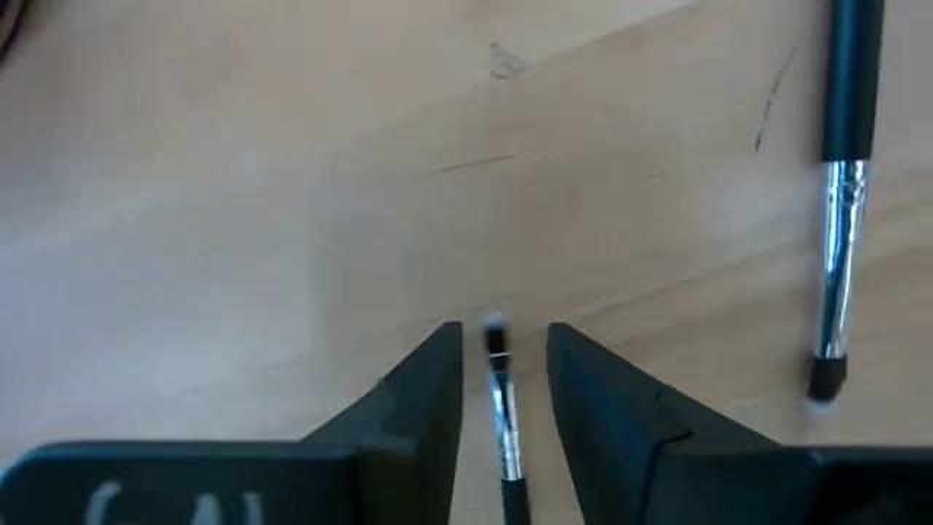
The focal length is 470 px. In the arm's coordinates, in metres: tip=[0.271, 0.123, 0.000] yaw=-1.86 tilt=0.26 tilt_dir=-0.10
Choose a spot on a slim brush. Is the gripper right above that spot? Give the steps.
Slim brush: at (506, 425)
Spot straight below the gripper: (513, 350)
Gap right in the image: about -0.002 m
Gap up in the image: about -0.017 m
Image right, in the arm's axes = (cos(yaw), sin(yaw)) = (cos(-1.86), sin(-1.86)) = (-0.285, -0.958)
Image up, in the arm's axes = (-sin(yaw), cos(yaw)) = (0.958, -0.285)
Move = gap right * image right + gap up * image up = -0.002 * (-0.285, -0.958) + (-0.017) * (0.958, -0.285) = (-0.016, 0.007) m
Goal = tip + move = (0.271, 0.123) + (-0.016, 0.007) = (0.255, 0.130) m
Length of the move = sqrt((-0.016)^2 + 0.007^2) = 0.017 m
Lined up (within 0.02 m)? 0.017 < 0.02, so yes
